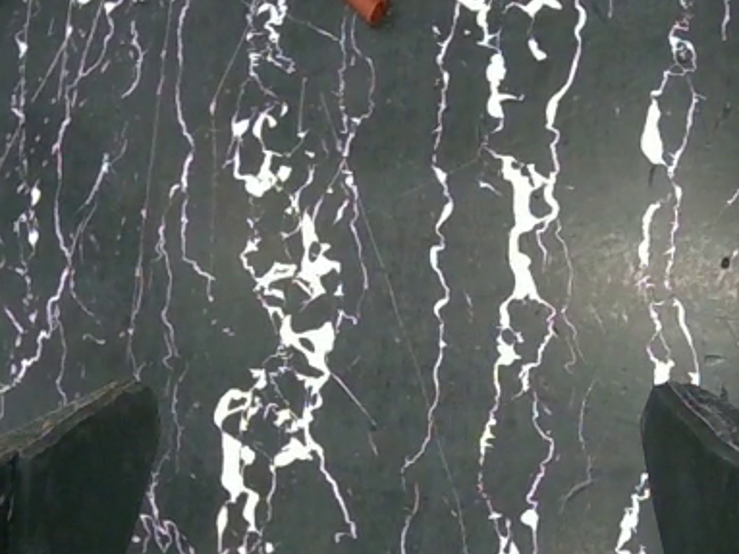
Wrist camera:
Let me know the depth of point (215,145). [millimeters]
417
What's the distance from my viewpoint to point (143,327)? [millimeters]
422
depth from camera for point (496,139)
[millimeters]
363
